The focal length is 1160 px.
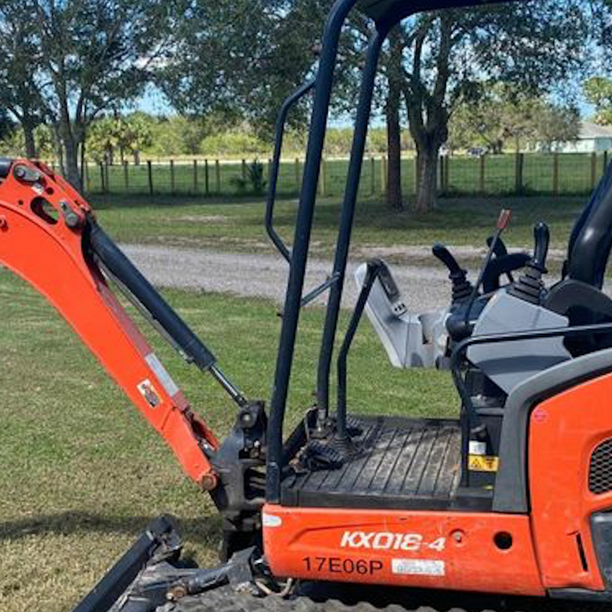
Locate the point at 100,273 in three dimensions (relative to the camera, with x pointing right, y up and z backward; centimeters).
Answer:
(-92, 15, -517)

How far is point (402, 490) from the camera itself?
4307mm

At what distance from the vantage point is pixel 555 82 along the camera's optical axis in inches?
1111

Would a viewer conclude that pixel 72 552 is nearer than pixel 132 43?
Yes

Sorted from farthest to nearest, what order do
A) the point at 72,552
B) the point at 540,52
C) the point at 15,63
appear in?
the point at 15,63 → the point at 540,52 → the point at 72,552

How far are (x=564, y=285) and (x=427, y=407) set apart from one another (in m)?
4.87

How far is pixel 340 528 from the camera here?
4188 millimetres

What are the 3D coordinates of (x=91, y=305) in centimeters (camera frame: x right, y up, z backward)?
(-94, 0, -503)

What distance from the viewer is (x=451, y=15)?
1031 inches

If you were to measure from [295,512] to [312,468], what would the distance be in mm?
337

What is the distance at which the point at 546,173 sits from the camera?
4275 centimetres

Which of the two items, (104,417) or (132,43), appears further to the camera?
(132,43)

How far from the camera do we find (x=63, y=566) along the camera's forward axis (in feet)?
19.4

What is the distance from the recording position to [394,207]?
3165 centimetres

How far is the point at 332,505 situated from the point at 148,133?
71.4 m

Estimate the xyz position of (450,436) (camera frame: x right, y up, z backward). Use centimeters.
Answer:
(65, -59, -519)

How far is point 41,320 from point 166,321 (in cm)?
889

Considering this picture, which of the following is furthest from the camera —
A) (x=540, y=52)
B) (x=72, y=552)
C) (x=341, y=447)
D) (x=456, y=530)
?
(x=540, y=52)

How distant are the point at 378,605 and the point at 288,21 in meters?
23.9

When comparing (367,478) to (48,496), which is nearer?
(367,478)

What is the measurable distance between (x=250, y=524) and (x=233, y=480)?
0.22 metres

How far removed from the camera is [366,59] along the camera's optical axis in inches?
170

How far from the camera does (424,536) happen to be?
4104 mm
